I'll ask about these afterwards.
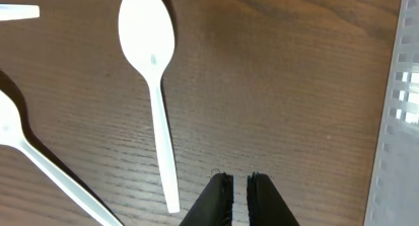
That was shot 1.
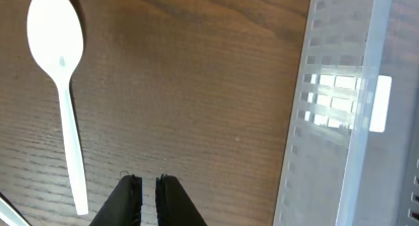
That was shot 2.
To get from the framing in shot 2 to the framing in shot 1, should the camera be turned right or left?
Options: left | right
left
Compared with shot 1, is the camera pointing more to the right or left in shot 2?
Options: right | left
right
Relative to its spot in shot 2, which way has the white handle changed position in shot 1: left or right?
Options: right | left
right
